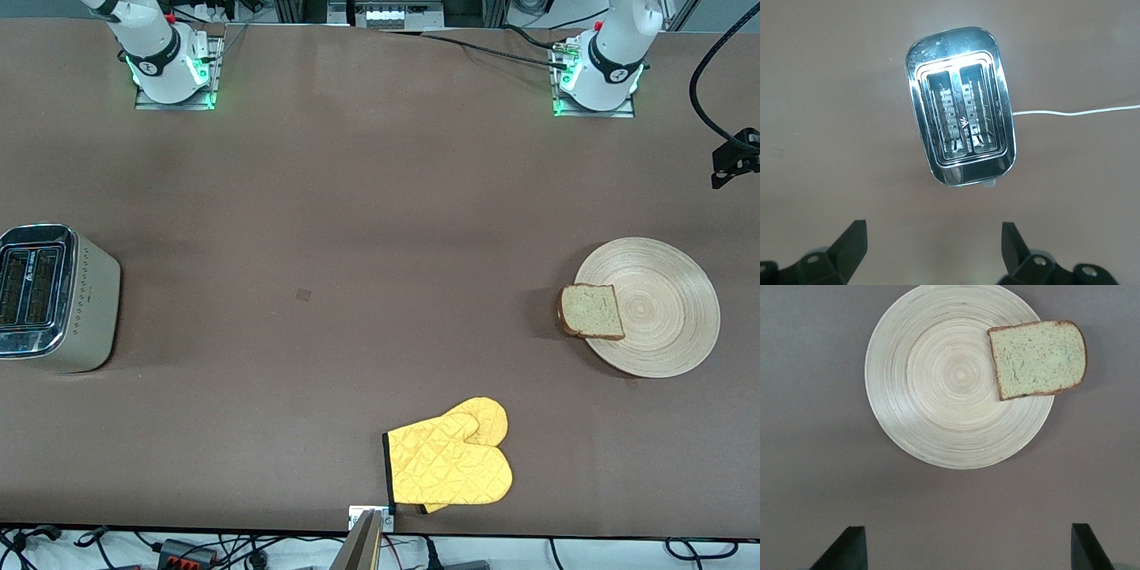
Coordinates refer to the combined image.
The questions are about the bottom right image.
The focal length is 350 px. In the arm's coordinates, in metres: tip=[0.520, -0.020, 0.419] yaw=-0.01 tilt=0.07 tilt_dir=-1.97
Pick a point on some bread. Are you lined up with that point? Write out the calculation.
Bread: pixel (1040, 359)
Spot straight below the gripper: (993, 398)
Gap right in the picture: about 0.071 m
Gap up in the picture: about 0.064 m
Picture right, in the arm's axes = (cos(yaw), sin(yaw)) = (cos(-0.01), sin(-0.01)) = (1.000, -0.010)
Picture up, in the arm's axes = (-sin(yaw), cos(yaw)) = (0.010, 1.000)
Move = gap right * picture right + gap up * picture up = 0.071 * (1.000, -0.010) + 0.064 * (0.010, 1.000) = (0.072, 0.063) m
Target = tip + move = (0.520, -0.020) + (0.072, 0.063) = (0.592, 0.043) m
Length of the move = sqrt(0.072^2 + 0.063^2) = 0.096 m
Lined up (within 0.02 m)? 0.096 >= 0.02, so no
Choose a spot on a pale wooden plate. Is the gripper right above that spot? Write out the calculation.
Pale wooden plate: pixel (941, 375)
Spot straight below the gripper: (993, 398)
Gap right in the picture: about -0.087 m
Gap up in the picture: about 0.039 m
Picture right, in the arm's axes = (cos(yaw), sin(yaw)) = (cos(-0.01), sin(-0.01)) = (1.000, -0.010)
Picture up, in the arm's axes = (-sin(yaw), cos(yaw)) = (0.010, 1.000)
Move = gap right * picture right + gap up * picture up = -0.087 * (1.000, -0.010) + 0.039 * (0.010, 1.000) = (-0.087, 0.040) m
Target = tip + move = (0.520, -0.020) + (-0.087, 0.040) = (0.433, 0.020) m
Length of the move = sqrt((-0.087)^2 + 0.040^2) = 0.096 m
Lined up (within 0.02 m)? 0.096 >= 0.02, so no
